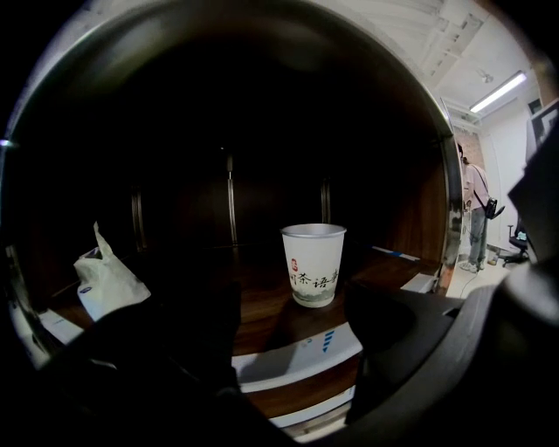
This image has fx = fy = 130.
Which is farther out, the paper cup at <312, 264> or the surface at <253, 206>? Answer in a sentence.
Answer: When the paper cup at <312, 264> and the surface at <253, 206> are compared by camera distance, the farther is the surface at <253, 206>.
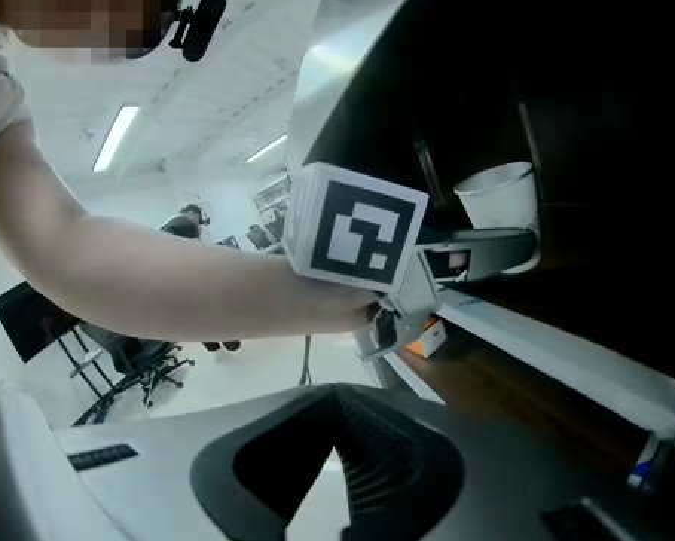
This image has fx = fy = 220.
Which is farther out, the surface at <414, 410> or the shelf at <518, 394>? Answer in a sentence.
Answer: When the surface at <414, 410> and the shelf at <518, 394> are compared by camera distance, the farther is the shelf at <518, 394>.
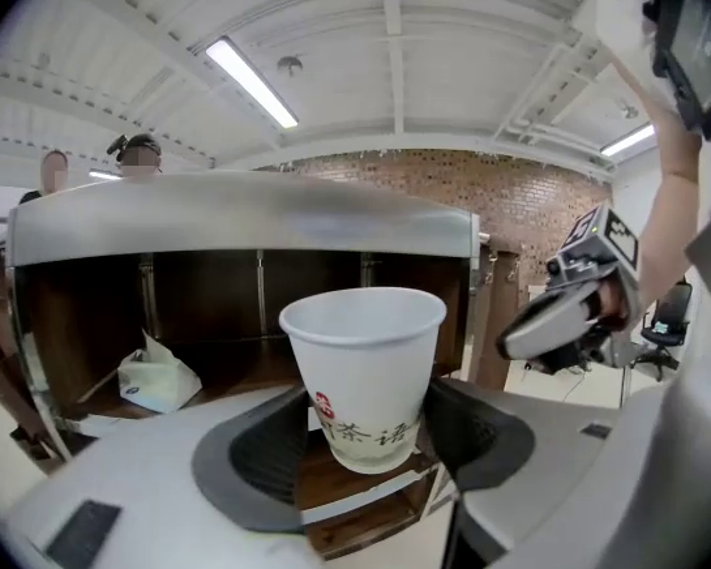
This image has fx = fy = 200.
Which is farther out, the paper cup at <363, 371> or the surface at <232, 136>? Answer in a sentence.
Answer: When the paper cup at <363, 371> and the surface at <232, 136> are compared by camera distance, the farther is the surface at <232, 136>.
